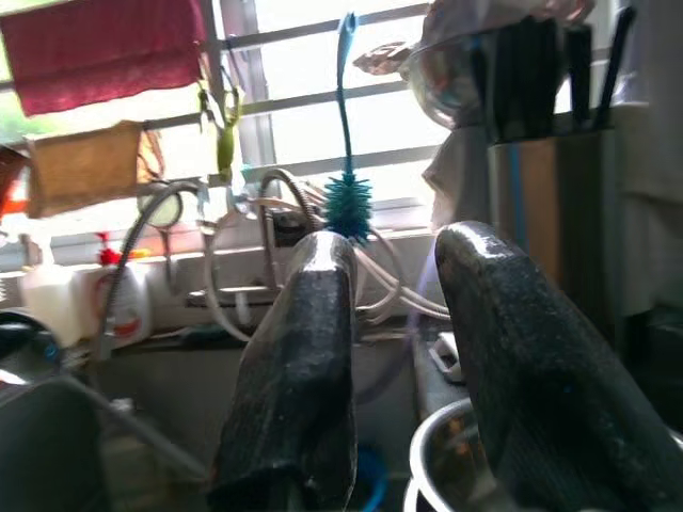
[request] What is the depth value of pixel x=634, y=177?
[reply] about 43.3cm
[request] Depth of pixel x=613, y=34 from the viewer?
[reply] about 34.5cm
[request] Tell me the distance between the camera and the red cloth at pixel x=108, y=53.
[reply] about 66.4cm
